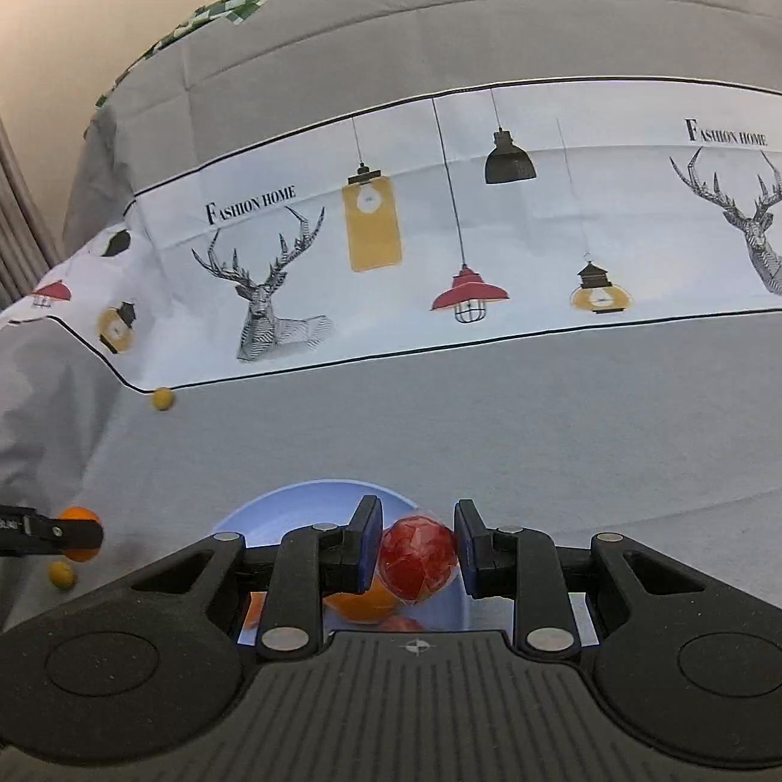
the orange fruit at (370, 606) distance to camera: 22.6 cm
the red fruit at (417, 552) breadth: 2.6 cm
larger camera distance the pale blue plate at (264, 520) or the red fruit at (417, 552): the pale blue plate
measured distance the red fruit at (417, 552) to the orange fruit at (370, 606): 12.3 cm
